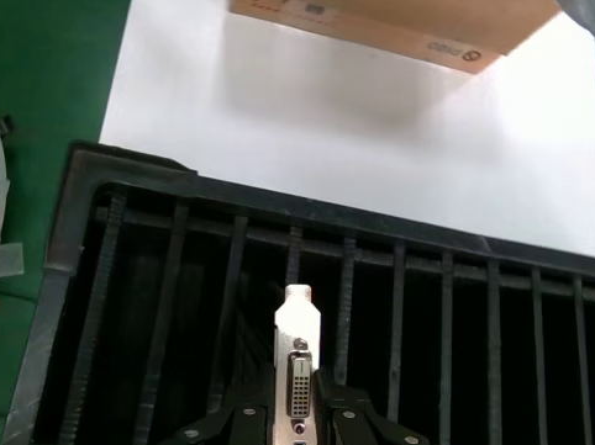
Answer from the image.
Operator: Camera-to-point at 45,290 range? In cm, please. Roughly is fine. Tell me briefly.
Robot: The point at 45,290 sits about 25 centimeters away.
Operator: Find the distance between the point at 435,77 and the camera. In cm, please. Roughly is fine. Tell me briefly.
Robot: About 56 centimeters from the camera.
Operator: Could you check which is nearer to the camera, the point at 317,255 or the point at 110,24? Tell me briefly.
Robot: The point at 317,255, it seems.
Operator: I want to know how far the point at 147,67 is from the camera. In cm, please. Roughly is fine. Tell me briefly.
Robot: Looks like 46 centimeters.
